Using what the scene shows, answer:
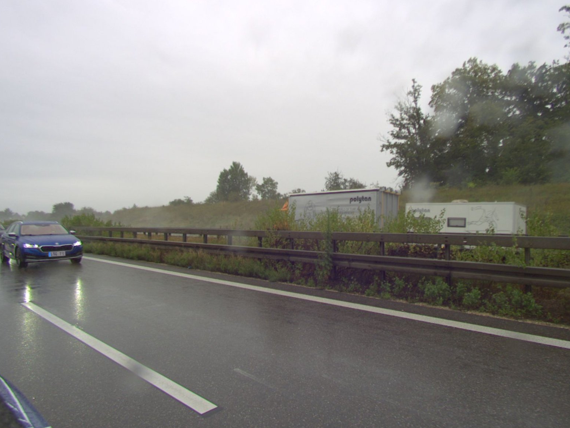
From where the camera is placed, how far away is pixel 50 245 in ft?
41.1

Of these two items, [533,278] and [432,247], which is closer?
[533,278]

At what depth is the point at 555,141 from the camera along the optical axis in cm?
4118

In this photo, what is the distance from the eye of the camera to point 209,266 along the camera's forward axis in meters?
11.1

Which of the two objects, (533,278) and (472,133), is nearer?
(533,278)

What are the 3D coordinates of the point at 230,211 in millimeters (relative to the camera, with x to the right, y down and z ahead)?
(-8540, -369, 58988)

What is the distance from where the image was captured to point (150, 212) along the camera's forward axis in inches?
3200

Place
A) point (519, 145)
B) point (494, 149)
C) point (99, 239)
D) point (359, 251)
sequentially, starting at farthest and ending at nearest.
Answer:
point (494, 149), point (519, 145), point (99, 239), point (359, 251)

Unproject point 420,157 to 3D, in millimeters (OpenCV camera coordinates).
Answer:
(17800, -7211, 47487)

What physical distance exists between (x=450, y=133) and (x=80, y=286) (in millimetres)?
52331

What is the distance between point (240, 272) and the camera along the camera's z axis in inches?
401

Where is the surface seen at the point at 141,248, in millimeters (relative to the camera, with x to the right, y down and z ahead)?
(-5507, 1284, 14550)

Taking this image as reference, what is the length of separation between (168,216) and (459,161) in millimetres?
51189

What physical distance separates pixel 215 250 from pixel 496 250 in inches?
308

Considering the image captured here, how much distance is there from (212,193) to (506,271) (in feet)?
222

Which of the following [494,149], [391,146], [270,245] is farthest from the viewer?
[391,146]

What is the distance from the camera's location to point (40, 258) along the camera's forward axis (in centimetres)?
1231

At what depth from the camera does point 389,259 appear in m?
7.09

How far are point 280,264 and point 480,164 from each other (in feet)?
146

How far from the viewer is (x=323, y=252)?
29.3ft

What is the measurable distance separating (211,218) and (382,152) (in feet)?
92.4

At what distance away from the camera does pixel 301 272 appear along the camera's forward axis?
9.43 meters

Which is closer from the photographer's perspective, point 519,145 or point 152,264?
point 152,264
